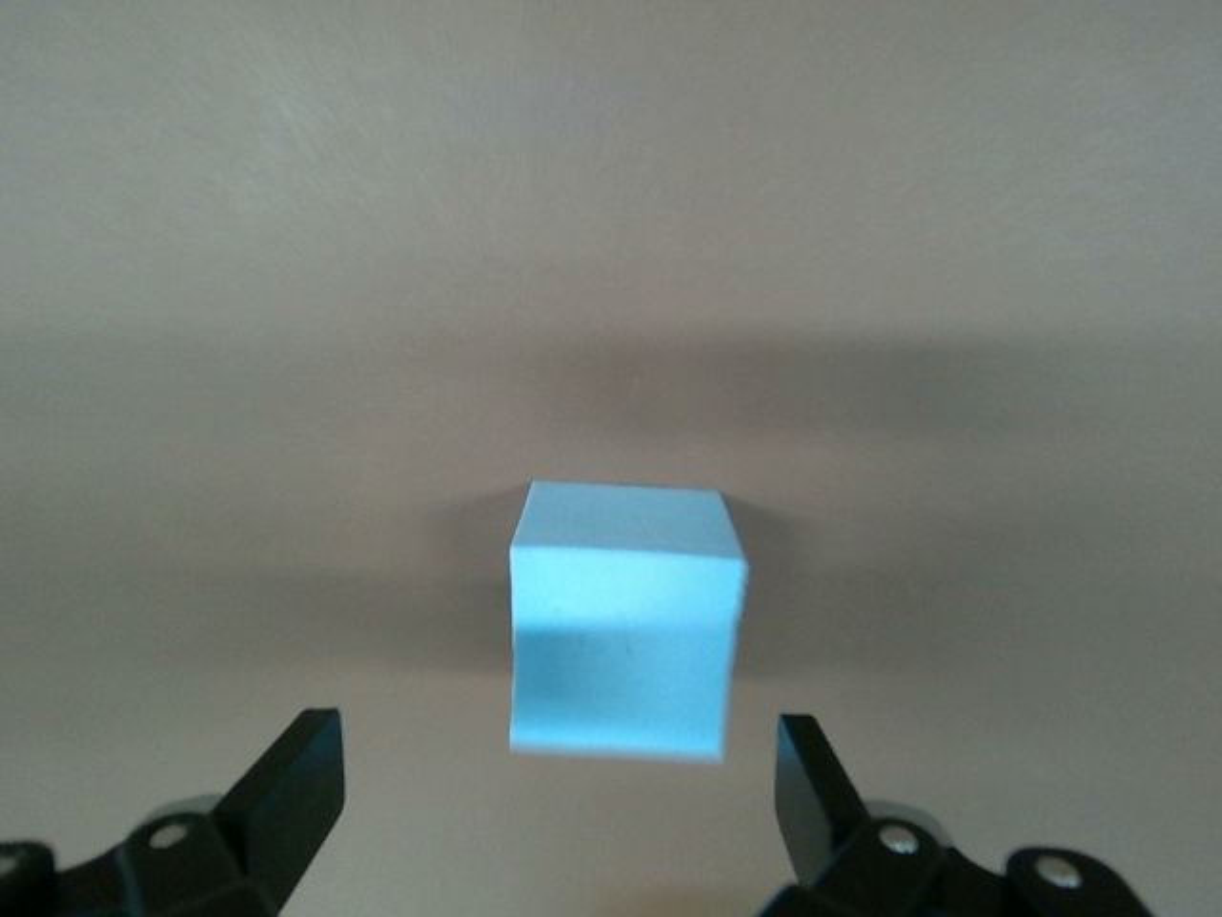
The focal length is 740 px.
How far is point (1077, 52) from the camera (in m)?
0.208
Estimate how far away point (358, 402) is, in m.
0.237
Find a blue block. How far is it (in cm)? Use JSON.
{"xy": [625, 618], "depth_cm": 19.5}
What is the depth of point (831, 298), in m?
0.228
